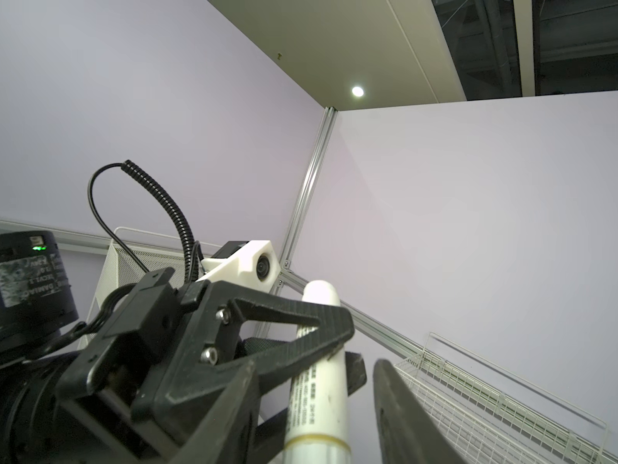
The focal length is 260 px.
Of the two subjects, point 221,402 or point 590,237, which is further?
point 590,237

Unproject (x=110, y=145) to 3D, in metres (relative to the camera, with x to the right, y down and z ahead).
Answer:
(-0.394, -0.160, 0.521)

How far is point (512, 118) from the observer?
0.527m

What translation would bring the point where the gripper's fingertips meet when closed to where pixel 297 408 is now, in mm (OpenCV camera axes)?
(-7, 13, 3)

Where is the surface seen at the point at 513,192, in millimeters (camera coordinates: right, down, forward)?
(405, -73, 505)

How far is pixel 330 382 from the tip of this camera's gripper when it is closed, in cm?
1.3

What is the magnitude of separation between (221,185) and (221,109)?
17.6cm

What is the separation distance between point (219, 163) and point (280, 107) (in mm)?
246

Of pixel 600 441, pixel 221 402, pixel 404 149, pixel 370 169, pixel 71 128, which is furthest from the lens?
pixel 370 169

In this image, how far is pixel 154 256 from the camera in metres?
0.607

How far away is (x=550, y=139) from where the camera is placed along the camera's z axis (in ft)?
1.568

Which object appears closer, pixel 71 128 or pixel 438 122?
pixel 71 128

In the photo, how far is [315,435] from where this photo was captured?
0.291ft

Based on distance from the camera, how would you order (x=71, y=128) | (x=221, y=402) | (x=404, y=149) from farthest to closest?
1. (x=404, y=149)
2. (x=71, y=128)
3. (x=221, y=402)

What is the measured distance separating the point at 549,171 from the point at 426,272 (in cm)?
28.6

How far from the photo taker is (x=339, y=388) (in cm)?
10.6

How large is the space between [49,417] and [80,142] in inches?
21.20

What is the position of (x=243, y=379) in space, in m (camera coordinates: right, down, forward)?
(-0.021, 0.044, 0.085)

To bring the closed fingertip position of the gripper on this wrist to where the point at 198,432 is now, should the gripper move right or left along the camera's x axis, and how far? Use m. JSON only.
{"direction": "left", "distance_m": 0.030}

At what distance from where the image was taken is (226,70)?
2.099 feet

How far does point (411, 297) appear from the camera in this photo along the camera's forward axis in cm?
60.3

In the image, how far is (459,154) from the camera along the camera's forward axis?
585 millimetres

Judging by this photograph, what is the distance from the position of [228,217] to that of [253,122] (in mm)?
255

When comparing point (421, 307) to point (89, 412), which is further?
point (421, 307)

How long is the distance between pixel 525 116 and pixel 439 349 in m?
0.477

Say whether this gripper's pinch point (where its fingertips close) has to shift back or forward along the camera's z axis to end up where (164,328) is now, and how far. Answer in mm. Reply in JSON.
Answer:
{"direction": "forward", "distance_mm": 20}

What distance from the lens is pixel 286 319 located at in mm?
131
